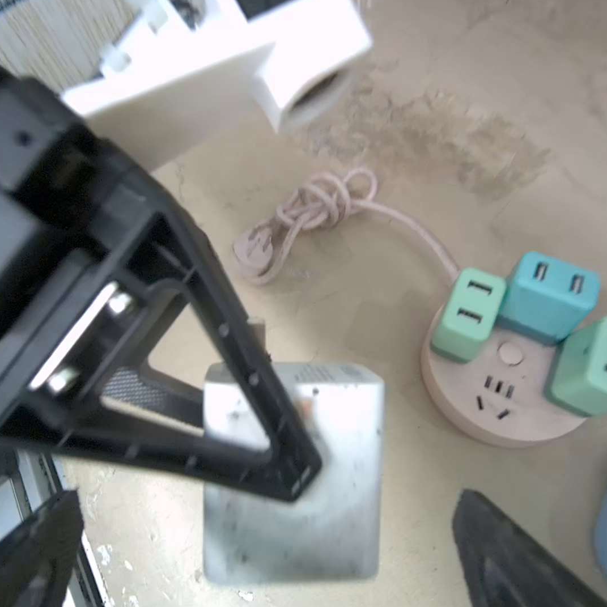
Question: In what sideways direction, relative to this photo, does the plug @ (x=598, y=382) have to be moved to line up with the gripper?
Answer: Left.

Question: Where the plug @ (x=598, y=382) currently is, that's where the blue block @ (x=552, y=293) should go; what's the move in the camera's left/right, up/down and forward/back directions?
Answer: 0.8cm to the right, 4.2cm down, 2.0cm back.

